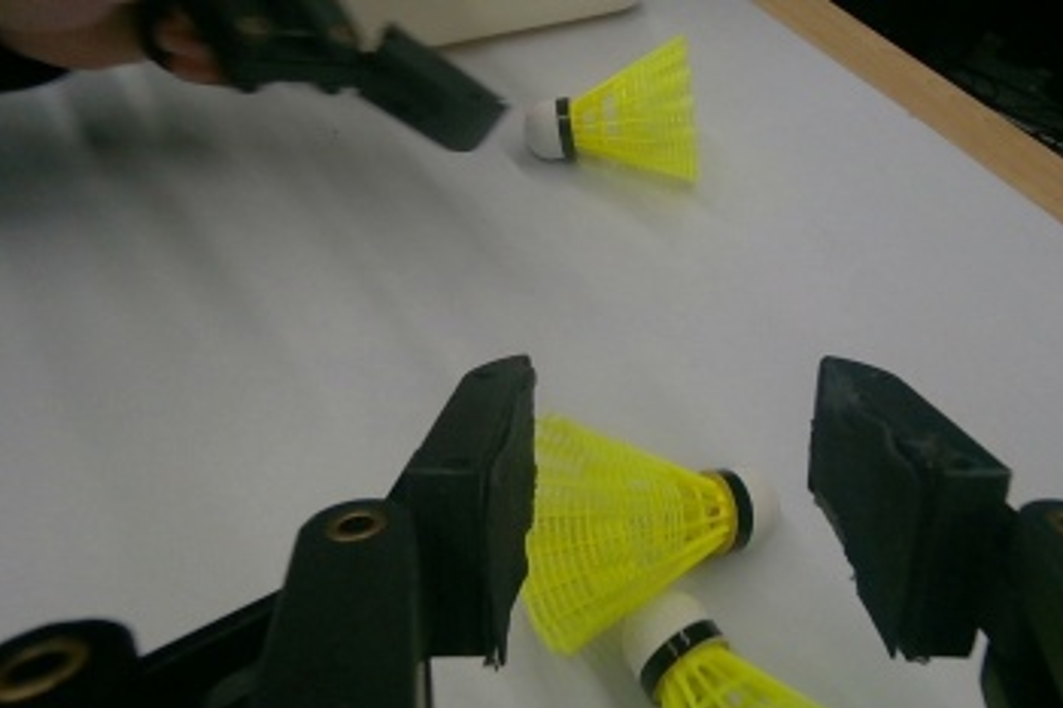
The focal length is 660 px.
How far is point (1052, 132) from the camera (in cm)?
160.7
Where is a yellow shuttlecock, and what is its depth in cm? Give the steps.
Position in the image: (627, 126)
Opposite edges: (528, 125), (691, 108)
Span in pixels = √((691 - 528)² + (125 - 108)²) = 164 px
Actual span ≈ 7.5 cm
Depth = focal length · actual span / span in pixels = 660 · 7.5 / 164 = 30.2 cm
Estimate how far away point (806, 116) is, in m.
0.37
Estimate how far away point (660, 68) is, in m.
0.30
